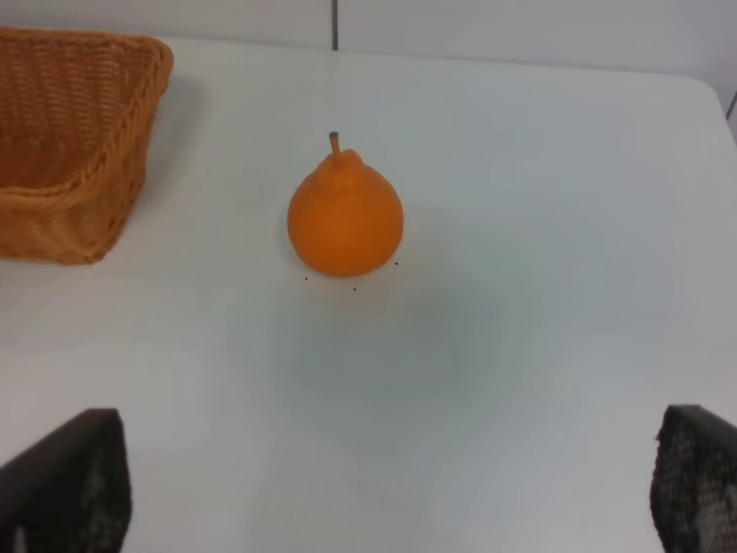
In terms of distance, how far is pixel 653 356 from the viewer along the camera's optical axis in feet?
1.440

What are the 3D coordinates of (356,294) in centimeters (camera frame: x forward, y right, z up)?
(48.5, -0.7, -0.9)

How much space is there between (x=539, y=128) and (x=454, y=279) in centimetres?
19.2

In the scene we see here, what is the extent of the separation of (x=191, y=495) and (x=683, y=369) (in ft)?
0.993

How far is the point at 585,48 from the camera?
2.146ft

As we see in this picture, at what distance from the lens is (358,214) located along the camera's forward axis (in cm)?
45.8

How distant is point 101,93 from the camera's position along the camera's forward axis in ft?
1.814

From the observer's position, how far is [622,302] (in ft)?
1.540

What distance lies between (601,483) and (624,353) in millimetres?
94

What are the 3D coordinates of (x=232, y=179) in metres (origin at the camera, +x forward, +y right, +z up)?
(0.575, -0.111, 0.084)

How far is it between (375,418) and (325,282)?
0.117 metres

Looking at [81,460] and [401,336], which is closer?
[81,460]

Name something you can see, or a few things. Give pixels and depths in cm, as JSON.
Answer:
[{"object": "orange", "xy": [343, 220], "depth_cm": 45.7}]

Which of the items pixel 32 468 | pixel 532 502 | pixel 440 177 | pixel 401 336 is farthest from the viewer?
pixel 440 177

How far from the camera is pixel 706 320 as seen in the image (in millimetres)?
456

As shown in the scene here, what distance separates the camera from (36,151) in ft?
1.903

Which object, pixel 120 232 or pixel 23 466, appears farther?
pixel 120 232

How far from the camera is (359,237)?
1.518 feet
